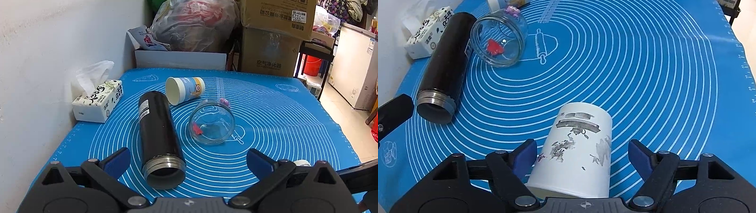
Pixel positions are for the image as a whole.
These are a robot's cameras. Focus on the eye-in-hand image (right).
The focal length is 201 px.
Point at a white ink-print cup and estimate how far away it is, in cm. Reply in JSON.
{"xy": [577, 149], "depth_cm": 11.7}
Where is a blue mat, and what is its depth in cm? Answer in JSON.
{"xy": [640, 42], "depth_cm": 26.7}
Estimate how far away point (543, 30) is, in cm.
31.4
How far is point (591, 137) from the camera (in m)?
0.127
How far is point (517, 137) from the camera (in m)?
0.211
